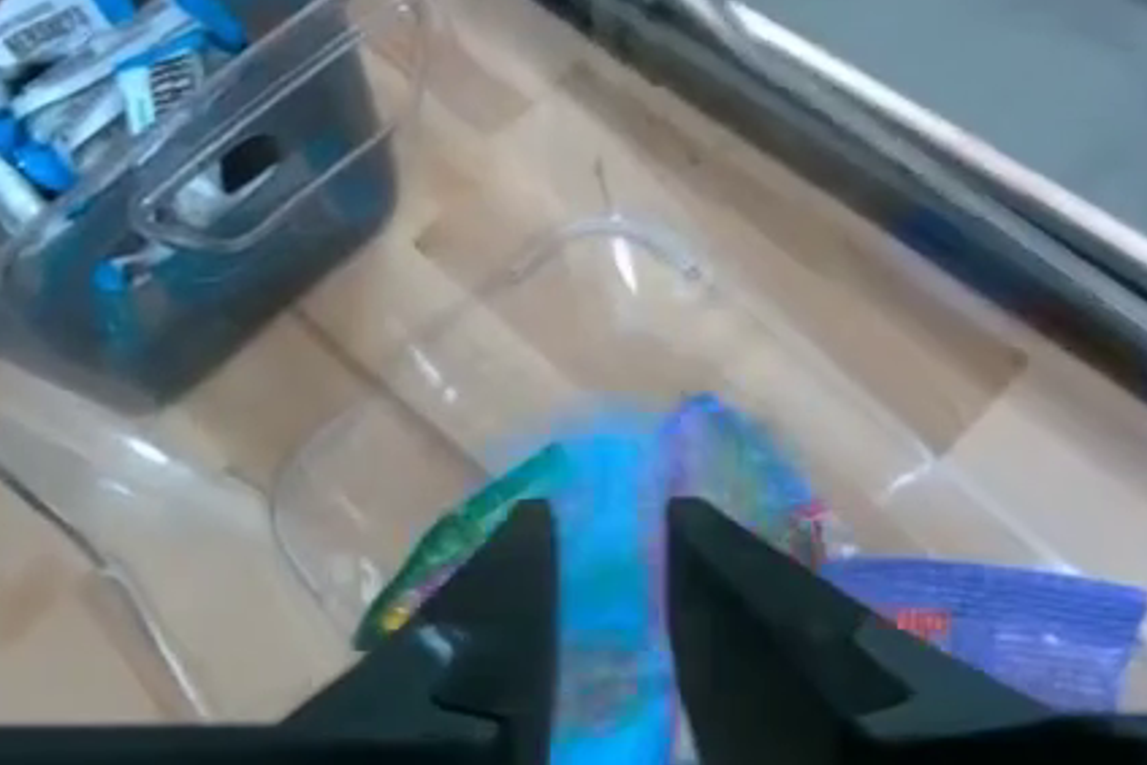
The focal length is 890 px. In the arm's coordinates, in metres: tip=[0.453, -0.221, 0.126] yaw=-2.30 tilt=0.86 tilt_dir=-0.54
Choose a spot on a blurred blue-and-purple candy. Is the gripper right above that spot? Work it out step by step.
Blurred blue-and-purple candy: pixel (619, 590)
Where the gripper would land: (694, 694)
Gap right in the picture ≈ -0.014 m
Gap up in the picture ≈ 0.021 m
Picture right, in the arm's axes = (cos(yaw), sin(yaw)) = (cos(-2.30), sin(-2.30)) = (-0.666, -0.746)
Picture up, in the arm's axes = (-sin(yaw), cos(yaw)) = (0.746, -0.666)
Move = gap right × picture right + gap up × picture up = -0.014 × (-0.666, -0.746) + 0.021 × (0.746, -0.666) = (0.025, -0.004) m
New position = tip + move = (0.453, -0.221) + (0.025, -0.004) = (0.478, -0.225) m
Distance to move = √(0.025² + (-0.004)²) = 0.025 m
Lined up (within 0.02 m)? 0.025 ≥ 0.02, so no
